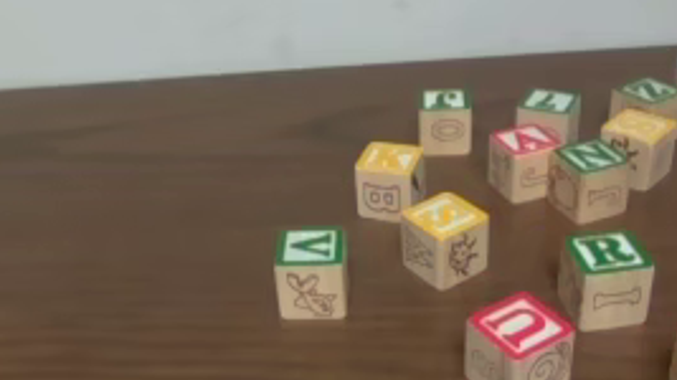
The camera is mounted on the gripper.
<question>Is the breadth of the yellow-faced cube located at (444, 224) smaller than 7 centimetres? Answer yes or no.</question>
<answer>Yes</answer>
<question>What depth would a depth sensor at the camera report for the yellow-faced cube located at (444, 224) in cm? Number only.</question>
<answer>37.7</answer>
